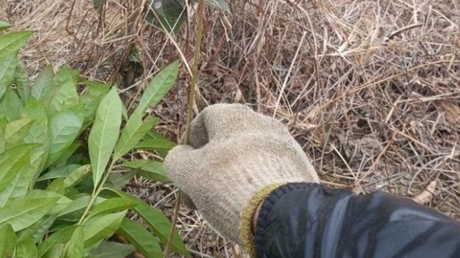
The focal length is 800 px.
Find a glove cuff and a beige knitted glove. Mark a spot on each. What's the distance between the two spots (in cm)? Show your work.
Glove cuff: at (249, 215), depth ≈ 68.7 cm
Beige knitted glove: at (236, 165), depth ≈ 72.2 cm
Gap in the image plane ≈ 3.7 cm
Depth gap = 72.2 - 68.7 = 3.5 cm
Straight-line distance = √(gap in the image plane² + depth gap²) = √(3.7² + 3.5²) = 5.1 cm
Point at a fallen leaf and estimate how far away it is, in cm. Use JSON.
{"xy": [456, 116], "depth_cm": 115.8}
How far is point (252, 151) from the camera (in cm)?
73.2
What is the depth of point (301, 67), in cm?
116.3
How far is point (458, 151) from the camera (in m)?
1.065
